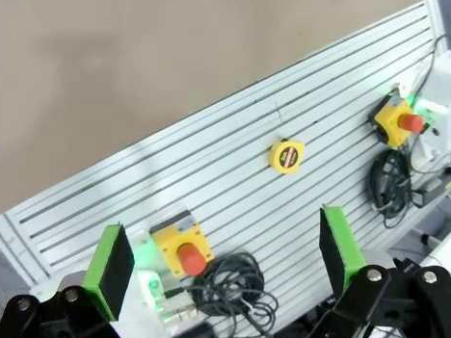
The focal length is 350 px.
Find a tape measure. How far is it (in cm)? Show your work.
Pixel: (286, 151)
Opposite edges: (282, 173), (289, 140)
Apparent size = √((289 - 282)² + (173 - 140)²) = 34 px
Real size ≈ 5.8 cm
Distance from the camera = focal length · real size / apparent size = 350 · 5.8 / 34 = 59.7 cm
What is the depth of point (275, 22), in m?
0.419
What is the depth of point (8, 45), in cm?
31.0
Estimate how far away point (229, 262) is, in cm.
62.1
